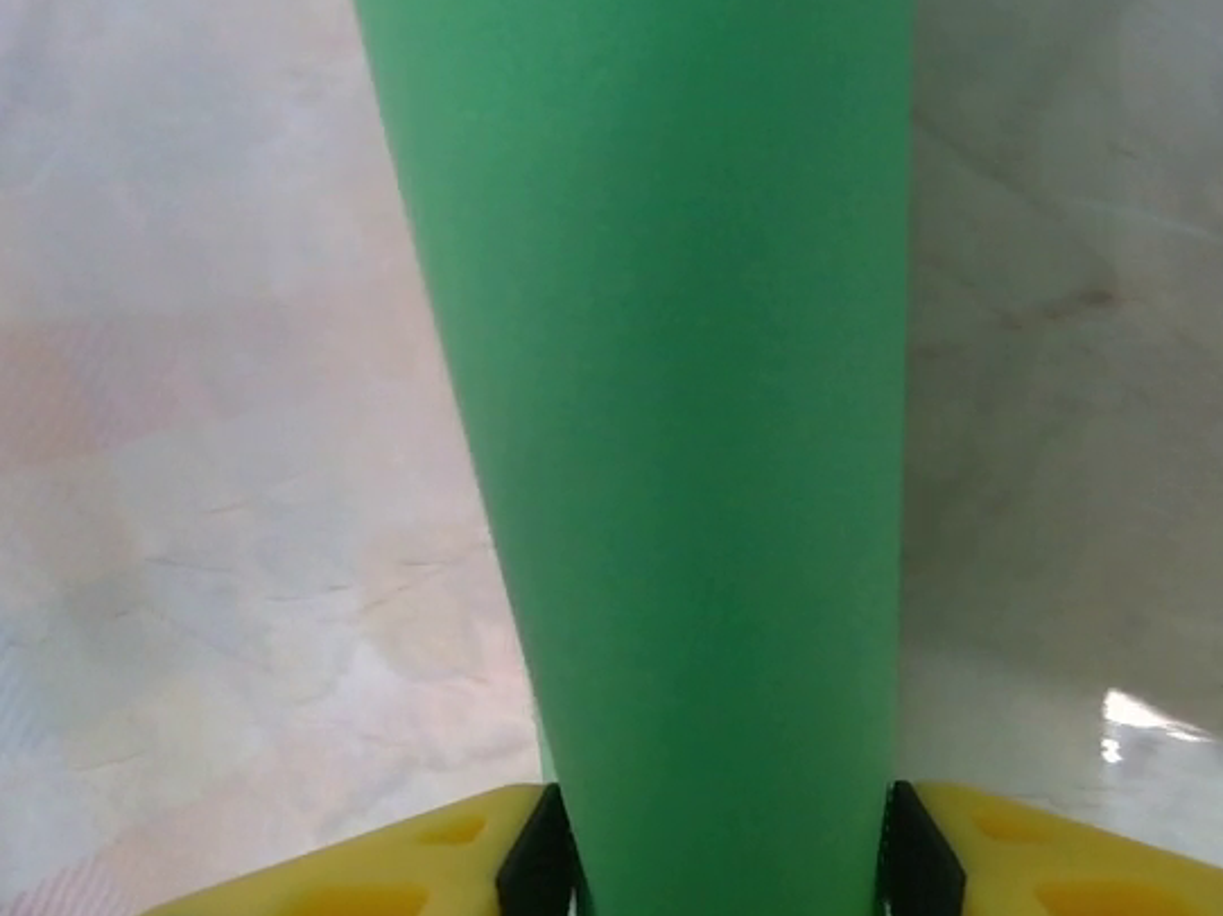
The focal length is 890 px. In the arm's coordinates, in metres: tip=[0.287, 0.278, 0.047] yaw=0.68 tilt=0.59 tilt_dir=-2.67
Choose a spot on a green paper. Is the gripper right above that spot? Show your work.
Green paper: at (649, 143)
Going straight down, the gripper lands at: (726, 827)
Error right in the picture ≈ 0.002 m
Error up in the picture ≈ 0.066 m
Picture right, in the arm's axes = (cos(yaw), sin(yaw)) = (cos(0.68), sin(0.68)) = (0.778, 0.629)
Picture up, in the arm's axes = (-sin(yaw), cos(yaw)) = (-0.629, 0.778)
Move = error right × picture right + error up × picture up = 0.002 × (0.778, 0.629) + 0.066 × (-0.629, 0.778) = (-0.040, 0.053) m
Goal = tip + move = (0.287, 0.278) + (-0.040, 0.053) = (0.247, 0.331) m
Distance to move = √((-0.040)² + 0.053²) = 0.066 m
Lined up (within 0.02 m)? 0.066 ≥ 0.02, so no
